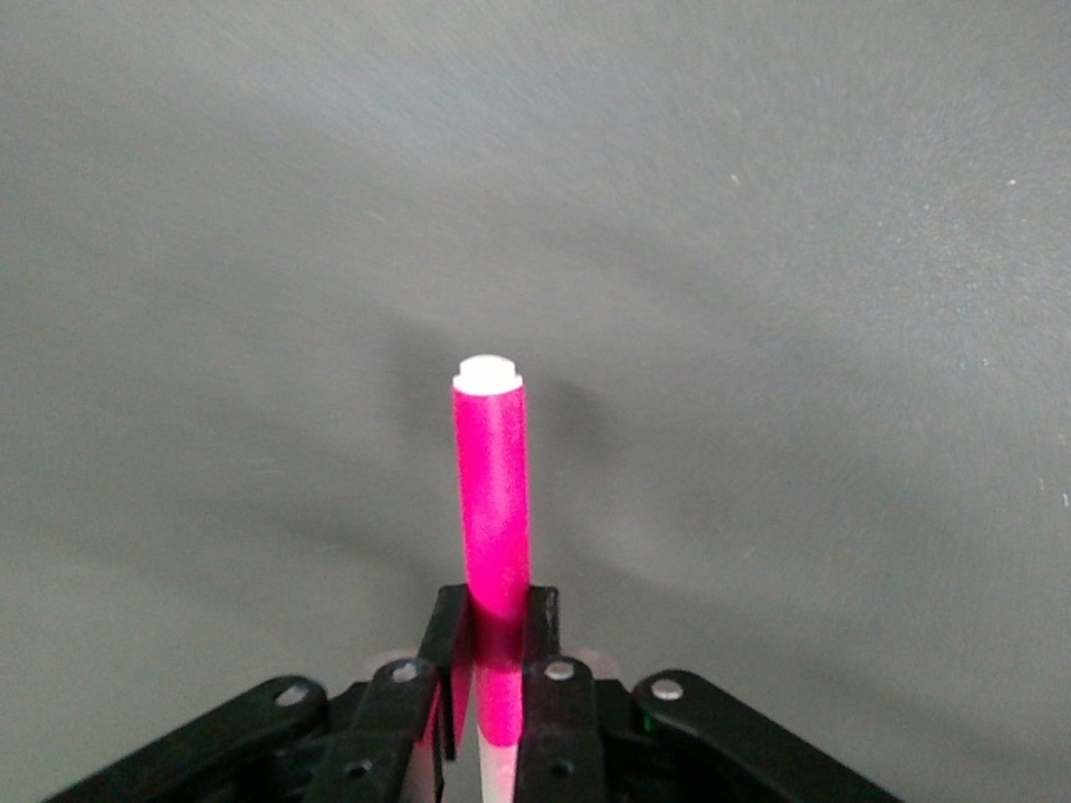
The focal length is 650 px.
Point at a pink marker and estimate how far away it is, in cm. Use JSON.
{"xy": [489, 388], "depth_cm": 13.7}
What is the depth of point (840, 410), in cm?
18.2
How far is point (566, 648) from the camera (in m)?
0.211
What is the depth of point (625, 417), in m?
0.187
